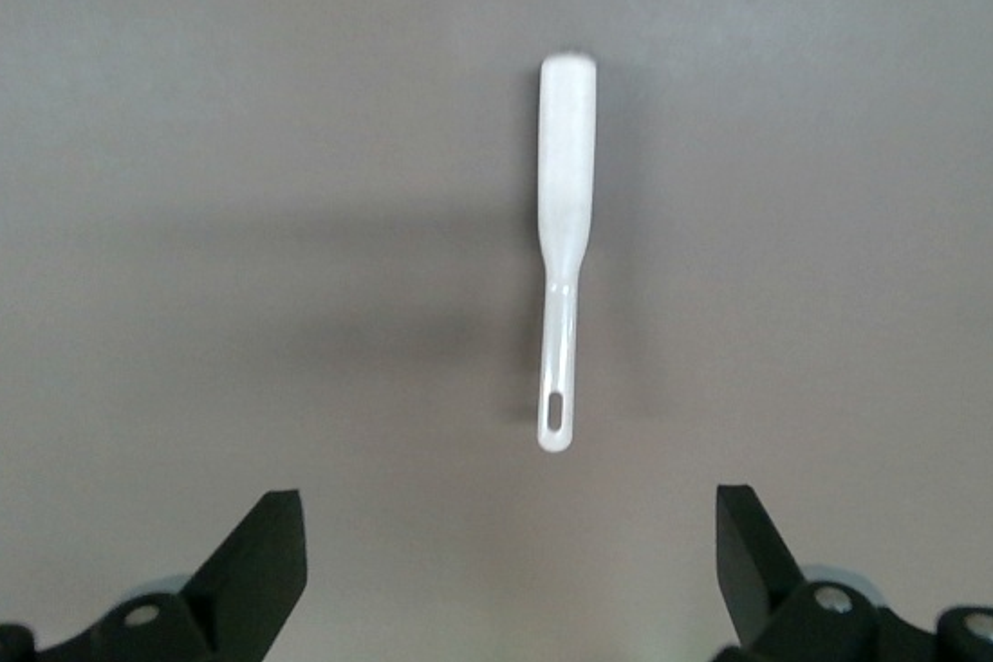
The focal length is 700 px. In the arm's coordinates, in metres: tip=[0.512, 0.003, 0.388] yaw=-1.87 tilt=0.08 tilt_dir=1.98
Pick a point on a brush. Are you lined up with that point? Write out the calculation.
Brush: pixel (562, 224)
Going straight down, the gripper lands at: (567, 244)
Gap right in the image ~ -0.005 m
Gap up in the image ~ 0.015 m
Image right, in the arm's axes = (cos(yaw), sin(yaw)) = (cos(-1.87), sin(-1.87)) = (-0.295, -0.956)
Image up, in the arm's axes = (-sin(yaw), cos(yaw)) = (0.956, -0.295)
Move = gap right * image right + gap up * image up = -0.005 * (-0.295, -0.956) + 0.015 * (0.956, -0.295) = (0.016, 0.000) m
Target = tip + move = (0.512, 0.003) + (0.016, 0.000) = (0.528, 0.003) m
Distance to move = sqrt(0.016**2 + 0.000**2) = 0.016 m
Lined up (within 0.02 m)? 0.016 < 0.02, so yes
